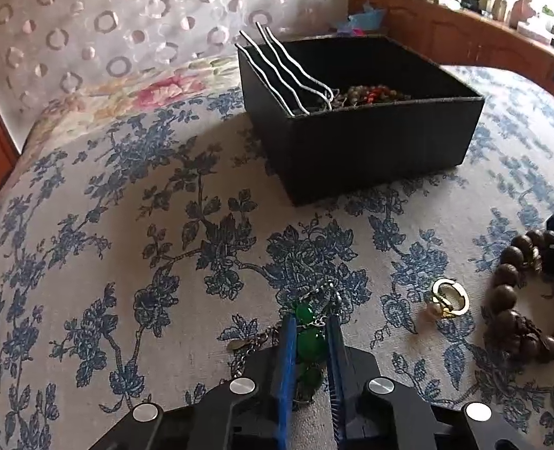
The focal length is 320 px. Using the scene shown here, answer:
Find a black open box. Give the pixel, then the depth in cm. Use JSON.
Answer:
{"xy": [383, 140], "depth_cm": 15.6}

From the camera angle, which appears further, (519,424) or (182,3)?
(182,3)

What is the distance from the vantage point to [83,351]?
12.7 centimetres

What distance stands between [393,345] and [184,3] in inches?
81.53

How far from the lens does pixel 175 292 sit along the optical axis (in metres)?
0.146

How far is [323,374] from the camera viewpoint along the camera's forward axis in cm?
11.2

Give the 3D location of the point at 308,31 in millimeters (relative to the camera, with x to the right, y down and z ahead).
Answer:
(178, -1343, 1879)

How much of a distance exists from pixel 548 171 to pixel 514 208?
0.082 metres

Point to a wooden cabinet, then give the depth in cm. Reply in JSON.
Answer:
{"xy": [490, 31], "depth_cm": 97.8}

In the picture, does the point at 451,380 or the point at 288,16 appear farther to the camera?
the point at 288,16

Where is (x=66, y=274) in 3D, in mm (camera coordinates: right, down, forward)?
(-129, 27, 159)

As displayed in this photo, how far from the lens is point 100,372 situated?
0.392 feet

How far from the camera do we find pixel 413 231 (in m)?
0.159

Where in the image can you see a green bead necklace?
(306,338)

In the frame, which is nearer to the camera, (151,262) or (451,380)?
(451,380)

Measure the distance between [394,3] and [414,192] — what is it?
1.925 meters

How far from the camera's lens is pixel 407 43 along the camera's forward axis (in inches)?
59.48

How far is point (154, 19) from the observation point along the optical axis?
1.506 m

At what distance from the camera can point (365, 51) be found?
0.765 feet

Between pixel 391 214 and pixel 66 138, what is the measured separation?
40.61 inches
